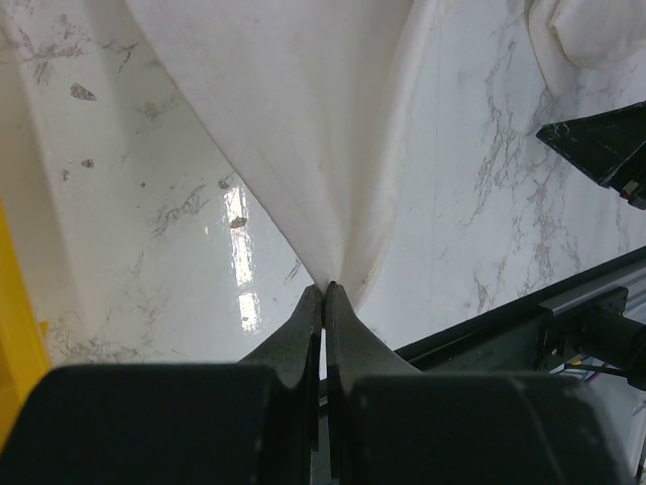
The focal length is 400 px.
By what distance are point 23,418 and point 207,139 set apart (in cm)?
21.1

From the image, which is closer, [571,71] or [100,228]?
[100,228]

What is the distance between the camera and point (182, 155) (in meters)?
0.220

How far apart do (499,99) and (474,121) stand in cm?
3.4

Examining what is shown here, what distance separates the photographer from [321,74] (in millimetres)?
242

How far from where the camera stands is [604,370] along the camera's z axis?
0.518m

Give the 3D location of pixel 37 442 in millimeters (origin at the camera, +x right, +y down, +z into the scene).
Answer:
(-22, 15, 30)

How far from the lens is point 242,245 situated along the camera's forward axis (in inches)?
9.92

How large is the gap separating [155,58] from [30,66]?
0.054 metres

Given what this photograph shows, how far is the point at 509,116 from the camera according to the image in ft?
1.153

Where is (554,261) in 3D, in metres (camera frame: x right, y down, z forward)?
(0.262, 0.019, 0.454)

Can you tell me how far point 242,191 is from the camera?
0.797ft

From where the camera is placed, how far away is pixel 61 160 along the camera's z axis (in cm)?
19.2

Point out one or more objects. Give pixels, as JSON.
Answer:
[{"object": "cloth", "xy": [304, 121]}]

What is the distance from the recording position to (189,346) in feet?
0.822

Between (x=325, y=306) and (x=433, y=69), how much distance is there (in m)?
0.244

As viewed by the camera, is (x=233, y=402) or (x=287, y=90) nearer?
(x=233, y=402)

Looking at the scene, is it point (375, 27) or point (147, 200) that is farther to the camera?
point (375, 27)
